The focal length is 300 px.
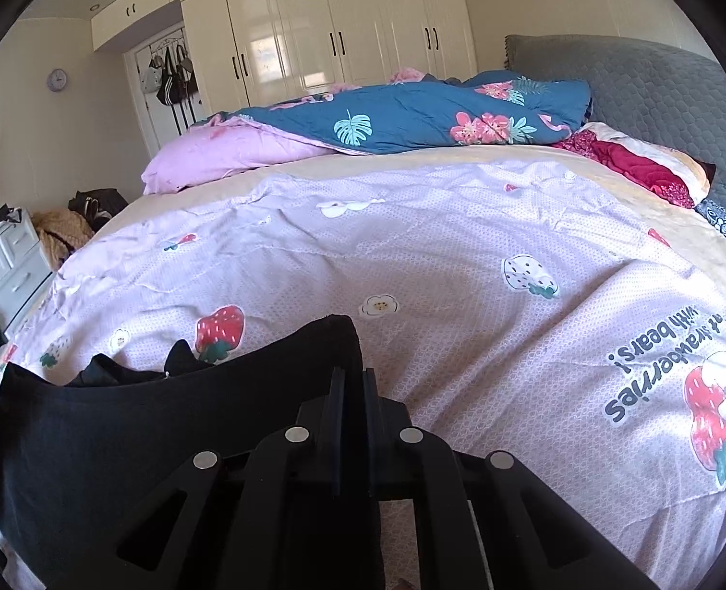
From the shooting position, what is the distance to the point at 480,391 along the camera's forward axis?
0.544 ft

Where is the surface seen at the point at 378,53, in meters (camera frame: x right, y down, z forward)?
(0.148, -1.993, 1.815)

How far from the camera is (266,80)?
1838 millimetres

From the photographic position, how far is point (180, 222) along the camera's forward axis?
0.480 metres

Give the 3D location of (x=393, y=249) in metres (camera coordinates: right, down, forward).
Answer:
(0.033, -0.049, 0.312)

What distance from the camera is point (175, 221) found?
19.01 inches

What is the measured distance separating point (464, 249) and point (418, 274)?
0.209 ft

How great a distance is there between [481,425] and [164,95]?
354.7 centimetres

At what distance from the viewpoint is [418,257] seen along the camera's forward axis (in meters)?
0.293

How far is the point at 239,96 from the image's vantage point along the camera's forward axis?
187.5 cm

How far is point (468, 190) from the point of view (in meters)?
0.402

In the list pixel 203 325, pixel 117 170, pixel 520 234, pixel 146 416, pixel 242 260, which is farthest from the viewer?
pixel 117 170

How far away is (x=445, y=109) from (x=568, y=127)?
49.6 cm

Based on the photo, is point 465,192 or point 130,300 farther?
point 465,192

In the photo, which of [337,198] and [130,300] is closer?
[130,300]

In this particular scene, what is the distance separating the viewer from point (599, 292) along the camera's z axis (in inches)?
7.85

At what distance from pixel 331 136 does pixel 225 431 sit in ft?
2.732

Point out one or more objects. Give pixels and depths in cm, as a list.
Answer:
- pink cover (221,157): 86.0 cm
- blue floral quilt (404,114): 69.9 cm
